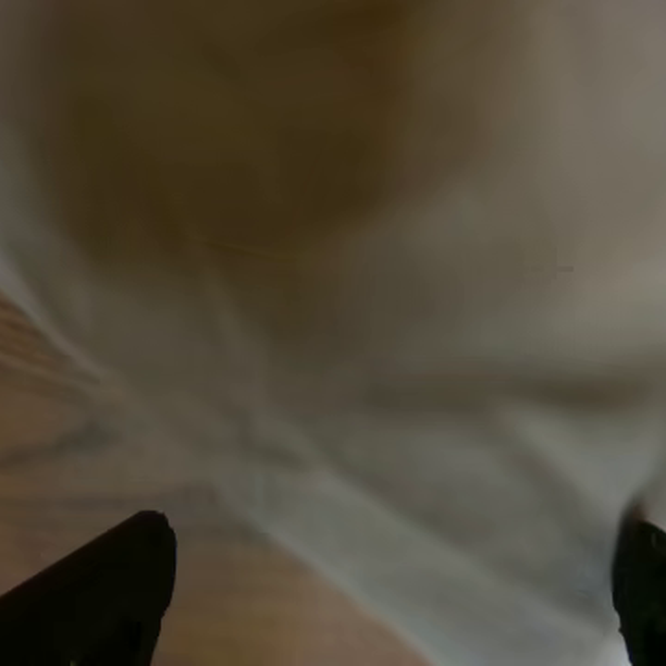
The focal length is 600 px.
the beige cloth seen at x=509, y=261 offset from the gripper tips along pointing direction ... 2.0 centimeters.
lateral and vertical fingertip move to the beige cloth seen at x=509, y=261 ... Right 1.9 centimeters; up 4.1 centimeters.
